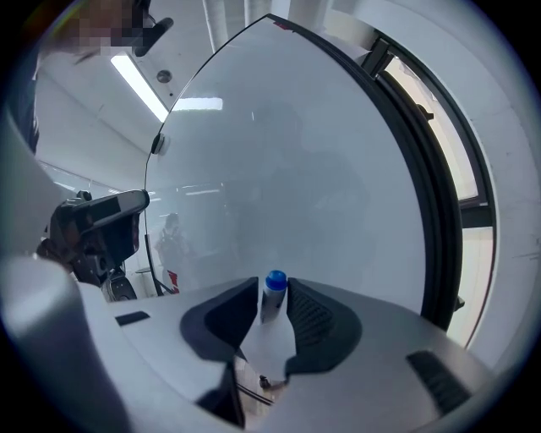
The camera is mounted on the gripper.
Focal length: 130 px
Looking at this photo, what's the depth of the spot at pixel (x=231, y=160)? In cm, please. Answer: 18.7 centimetres
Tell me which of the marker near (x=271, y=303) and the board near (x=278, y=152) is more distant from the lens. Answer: the board
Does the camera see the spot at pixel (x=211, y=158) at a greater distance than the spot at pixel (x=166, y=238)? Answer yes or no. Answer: no
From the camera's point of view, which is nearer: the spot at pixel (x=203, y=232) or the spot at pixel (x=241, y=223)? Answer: the spot at pixel (x=241, y=223)
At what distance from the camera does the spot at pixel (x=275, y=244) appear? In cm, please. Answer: 15.4 centimetres
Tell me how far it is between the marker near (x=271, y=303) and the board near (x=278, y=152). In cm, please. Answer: 15.7 centimetres
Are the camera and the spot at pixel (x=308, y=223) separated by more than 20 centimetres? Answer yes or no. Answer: no
